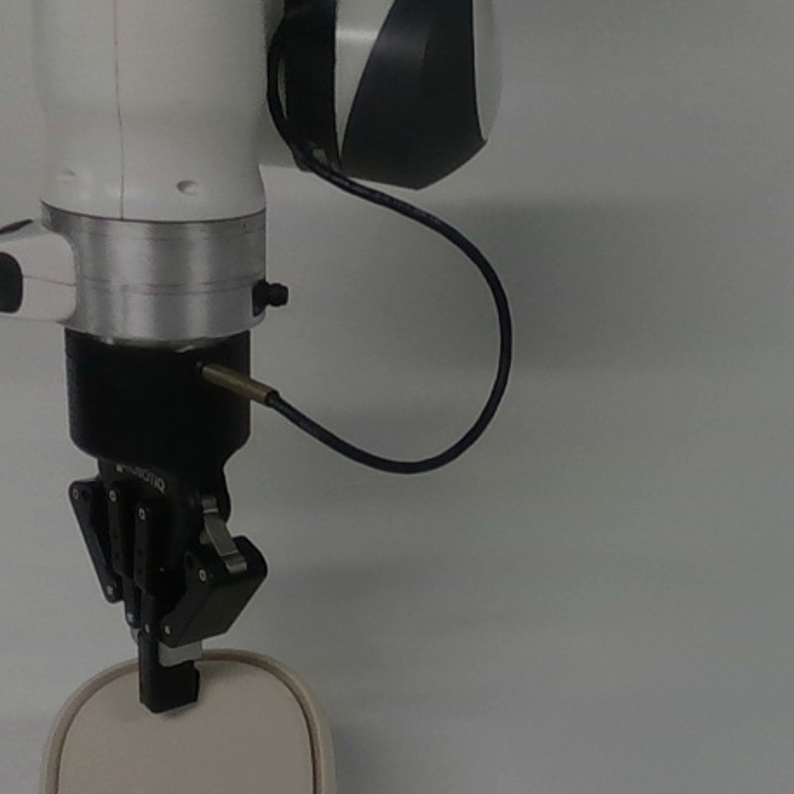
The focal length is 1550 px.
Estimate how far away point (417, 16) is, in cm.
63.9
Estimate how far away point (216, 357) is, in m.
0.628
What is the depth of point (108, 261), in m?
0.594
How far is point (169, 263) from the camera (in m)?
0.595
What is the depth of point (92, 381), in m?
0.623
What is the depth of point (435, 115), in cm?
65.4
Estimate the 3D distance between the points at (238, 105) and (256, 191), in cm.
3.8
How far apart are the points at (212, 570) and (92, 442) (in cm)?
7.2
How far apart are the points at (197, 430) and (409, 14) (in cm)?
19.3
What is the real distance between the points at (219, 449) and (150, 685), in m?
0.124
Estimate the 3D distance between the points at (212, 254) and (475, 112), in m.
0.141
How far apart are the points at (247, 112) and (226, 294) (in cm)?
7.1
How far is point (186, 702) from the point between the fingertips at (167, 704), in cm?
1.4
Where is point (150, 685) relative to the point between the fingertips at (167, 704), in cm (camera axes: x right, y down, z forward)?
-0.4, -1.0, -1.4
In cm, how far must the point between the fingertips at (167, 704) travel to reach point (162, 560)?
8.3
